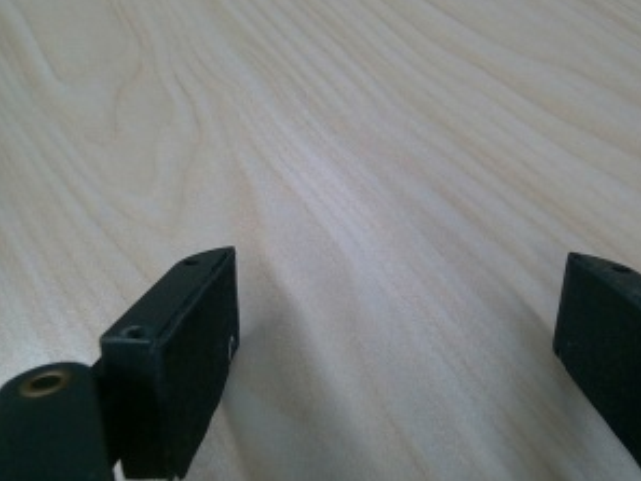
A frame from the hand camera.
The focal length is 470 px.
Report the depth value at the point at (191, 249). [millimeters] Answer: 119 millimetres
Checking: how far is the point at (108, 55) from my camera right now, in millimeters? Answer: 159 millimetres
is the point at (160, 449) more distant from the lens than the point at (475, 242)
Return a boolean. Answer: false
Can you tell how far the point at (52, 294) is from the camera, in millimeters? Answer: 114 millimetres
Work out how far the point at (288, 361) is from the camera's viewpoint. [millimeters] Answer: 103 millimetres
